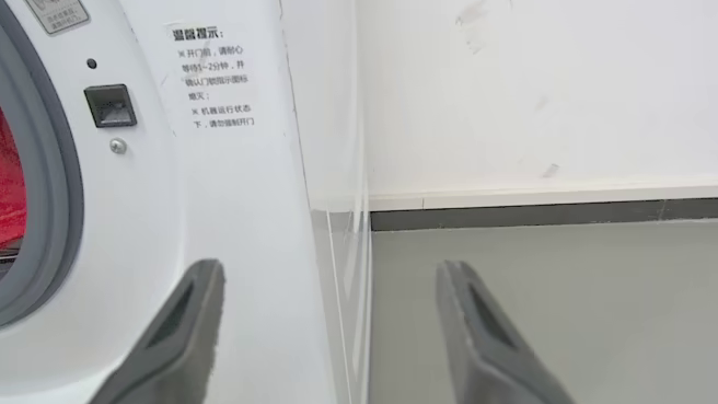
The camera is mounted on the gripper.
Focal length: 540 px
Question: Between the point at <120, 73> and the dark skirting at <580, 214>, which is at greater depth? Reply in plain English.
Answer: Of the point at <120, 73> and the dark skirting at <580, 214>, the camera is farther from the dark skirting at <580, 214>.

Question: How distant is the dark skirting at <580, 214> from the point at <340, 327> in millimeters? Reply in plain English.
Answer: The real-world distance between the point at <340, 327> and the dark skirting at <580, 214> is approximately 700 mm.

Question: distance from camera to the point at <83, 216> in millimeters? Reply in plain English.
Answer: Judging by eye, the point at <83, 216> is 316 mm from the camera.

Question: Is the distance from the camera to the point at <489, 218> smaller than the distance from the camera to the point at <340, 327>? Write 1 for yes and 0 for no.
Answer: 0

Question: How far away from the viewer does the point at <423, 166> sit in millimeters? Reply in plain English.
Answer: The distance from the camera to the point at <423, 166> comes out to 949 mm.

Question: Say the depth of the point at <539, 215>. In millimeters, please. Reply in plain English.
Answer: The scene depth at the point at <539, 215> is 971 mm.

